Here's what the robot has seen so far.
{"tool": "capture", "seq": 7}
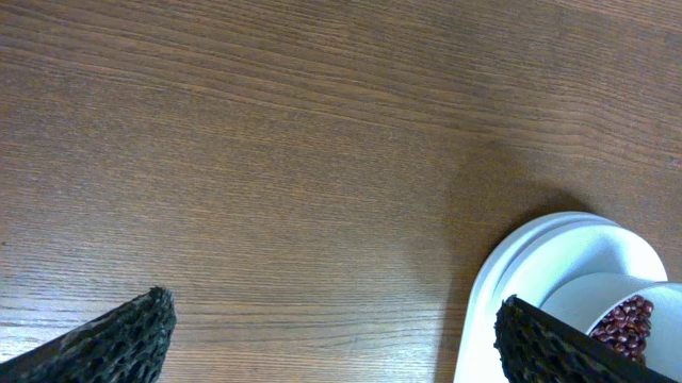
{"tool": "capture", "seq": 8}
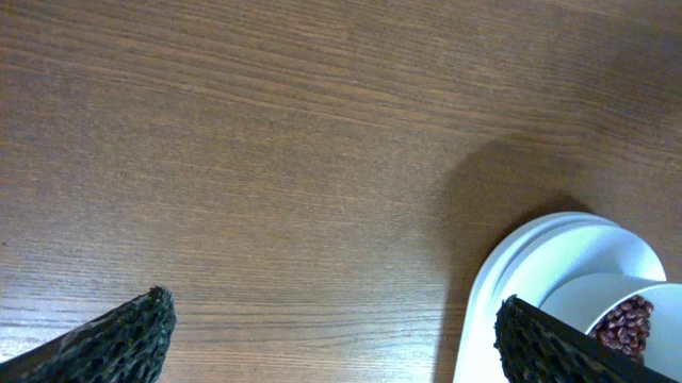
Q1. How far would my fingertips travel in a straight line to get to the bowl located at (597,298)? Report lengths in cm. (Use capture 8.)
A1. Around 18.7 centimetres to the bowl located at (597,298).

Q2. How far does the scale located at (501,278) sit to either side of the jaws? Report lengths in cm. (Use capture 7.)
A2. 11.3 centimetres to the right.

